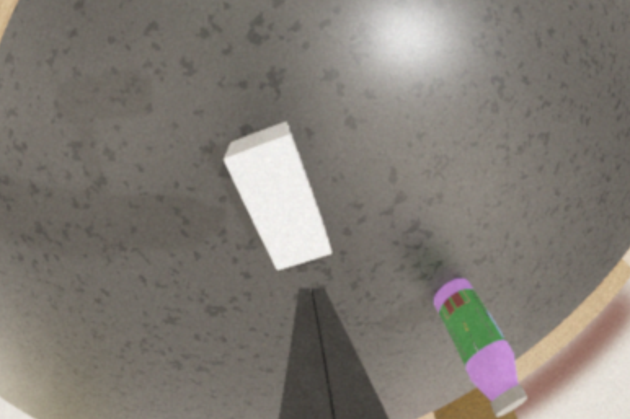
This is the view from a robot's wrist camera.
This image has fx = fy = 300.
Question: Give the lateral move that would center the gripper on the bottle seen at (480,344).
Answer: Centering the tool tip on the bottle seen at (480,344) calls for a sideways translation of 16.0 centimeters right.

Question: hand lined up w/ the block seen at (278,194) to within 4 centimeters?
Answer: Yep

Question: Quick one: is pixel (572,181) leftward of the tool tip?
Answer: Nope

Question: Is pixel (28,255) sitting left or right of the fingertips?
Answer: Pixel (28,255) is positioned to the gripper's left.

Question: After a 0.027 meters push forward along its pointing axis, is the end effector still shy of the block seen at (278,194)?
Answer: Yep

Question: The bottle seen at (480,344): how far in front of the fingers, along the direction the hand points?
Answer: In the gripper's forward direction, the gap from the tips to the bottle seen at (480,344) measures 3.3 centimeters.

